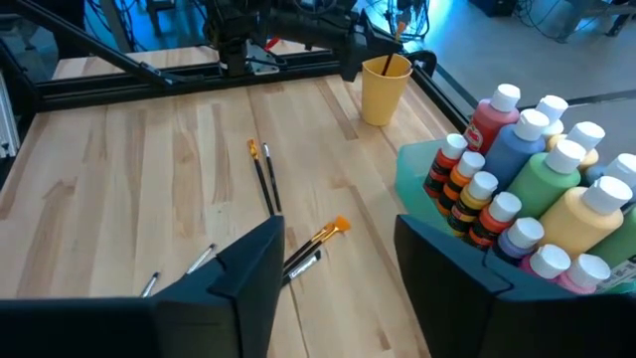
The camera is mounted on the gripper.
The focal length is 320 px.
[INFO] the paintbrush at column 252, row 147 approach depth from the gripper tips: 16.2 in
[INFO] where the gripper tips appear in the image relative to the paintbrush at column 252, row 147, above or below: below
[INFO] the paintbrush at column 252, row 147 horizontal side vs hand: left
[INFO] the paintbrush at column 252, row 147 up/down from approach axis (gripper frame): down by 3.4 in
